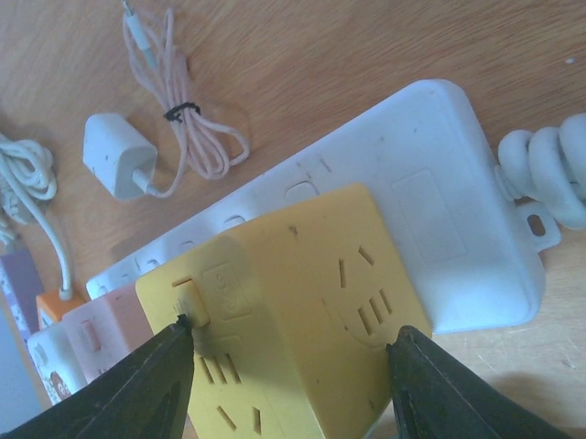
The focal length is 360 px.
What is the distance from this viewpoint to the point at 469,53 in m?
0.12

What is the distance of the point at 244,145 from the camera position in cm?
17.9

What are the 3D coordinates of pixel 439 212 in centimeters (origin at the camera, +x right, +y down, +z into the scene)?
(4.5, -0.1, 10.8)

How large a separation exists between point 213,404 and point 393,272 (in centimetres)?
6.4

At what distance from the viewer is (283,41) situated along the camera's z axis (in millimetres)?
160

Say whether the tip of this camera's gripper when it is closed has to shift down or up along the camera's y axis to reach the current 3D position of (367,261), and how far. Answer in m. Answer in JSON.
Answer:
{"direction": "up", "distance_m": 0.021}

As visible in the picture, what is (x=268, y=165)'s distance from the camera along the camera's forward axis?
0.599 ft

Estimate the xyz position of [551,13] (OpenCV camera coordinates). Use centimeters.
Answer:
(7.6, -6.0, 10.4)

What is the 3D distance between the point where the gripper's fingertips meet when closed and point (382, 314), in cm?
2.7

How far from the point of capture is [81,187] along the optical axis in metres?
0.32

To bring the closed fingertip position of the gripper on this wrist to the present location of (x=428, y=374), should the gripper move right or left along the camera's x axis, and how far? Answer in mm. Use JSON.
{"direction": "right", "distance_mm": 27}

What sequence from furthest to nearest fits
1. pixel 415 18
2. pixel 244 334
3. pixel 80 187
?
pixel 80 187 > pixel 415 18 > pixel 244 334

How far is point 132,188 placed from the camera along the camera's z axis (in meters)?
0.24

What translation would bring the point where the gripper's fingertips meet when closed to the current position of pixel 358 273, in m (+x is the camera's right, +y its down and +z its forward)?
(0.018, -0.018, 0.004)

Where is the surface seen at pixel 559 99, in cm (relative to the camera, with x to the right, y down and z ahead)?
(8.2, -3.6, 10.8)

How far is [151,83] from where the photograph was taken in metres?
0.19

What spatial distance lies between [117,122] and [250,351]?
0.20 meters

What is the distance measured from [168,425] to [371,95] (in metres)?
0.13

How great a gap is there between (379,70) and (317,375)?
0.368 ft

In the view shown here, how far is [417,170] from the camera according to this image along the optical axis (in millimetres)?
108

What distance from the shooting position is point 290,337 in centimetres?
7.6

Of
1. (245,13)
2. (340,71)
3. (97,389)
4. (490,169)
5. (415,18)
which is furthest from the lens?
(245,13)

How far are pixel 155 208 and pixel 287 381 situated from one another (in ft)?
0.67

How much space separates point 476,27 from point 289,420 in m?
0.13

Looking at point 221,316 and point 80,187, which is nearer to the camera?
point 221,316

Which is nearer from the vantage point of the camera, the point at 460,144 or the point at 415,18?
the point at 460,144

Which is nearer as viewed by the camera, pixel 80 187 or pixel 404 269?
pixel 404 269
